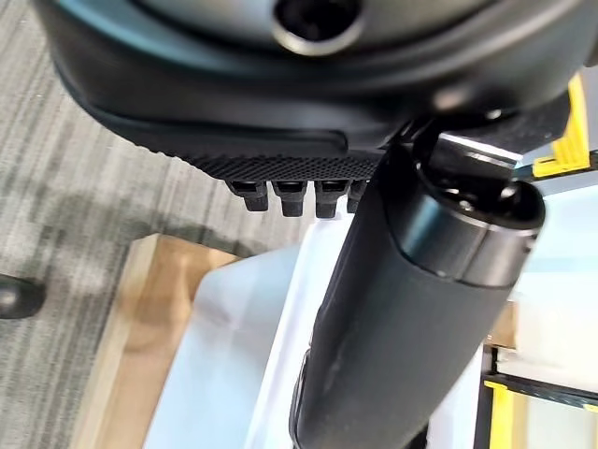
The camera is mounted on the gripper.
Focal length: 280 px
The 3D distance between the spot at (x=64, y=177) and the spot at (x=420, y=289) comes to 65.4 centimeters.
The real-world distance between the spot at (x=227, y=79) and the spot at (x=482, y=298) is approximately 6.3 centimeters.
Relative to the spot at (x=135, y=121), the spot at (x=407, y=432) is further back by 2.6 centimeters.
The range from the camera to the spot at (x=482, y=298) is 5.9 centimeters.
